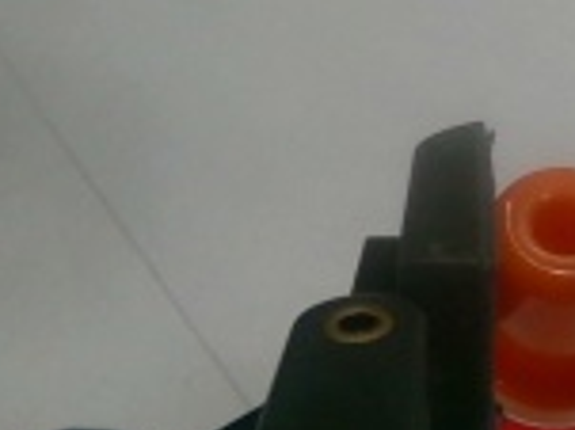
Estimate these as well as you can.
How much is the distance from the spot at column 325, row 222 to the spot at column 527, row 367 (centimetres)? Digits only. 14.2
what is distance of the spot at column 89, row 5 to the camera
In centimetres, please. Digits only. 33.1
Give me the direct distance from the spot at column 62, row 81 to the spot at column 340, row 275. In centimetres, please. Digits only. 13.4
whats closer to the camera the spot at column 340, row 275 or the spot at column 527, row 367 spot at column 527, row 367
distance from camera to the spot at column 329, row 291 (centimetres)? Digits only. 21.6
